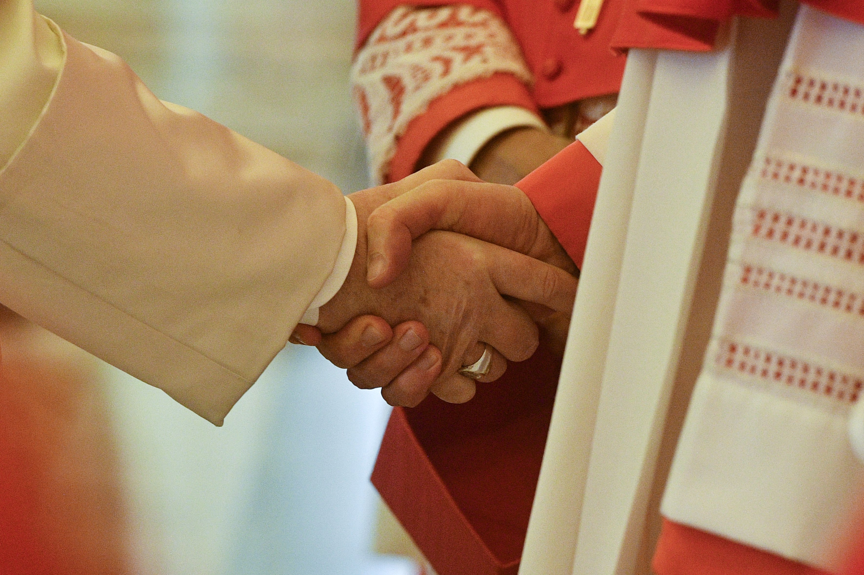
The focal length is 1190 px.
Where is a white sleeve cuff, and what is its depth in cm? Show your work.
Location: (337, 266)
Edges: (313, 324), (356, 210)
Size in the image = sqrt((356 - 313)**2 + (324 - 210)**2) = 122 px
Physical size ~ 7.5 cm
Depth = focal length * physical size / size in the image = 1190 * 7.5 / 122 = 73.2 cm
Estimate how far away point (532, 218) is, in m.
0.829
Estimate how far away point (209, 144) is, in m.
0.706
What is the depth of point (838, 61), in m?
0.523
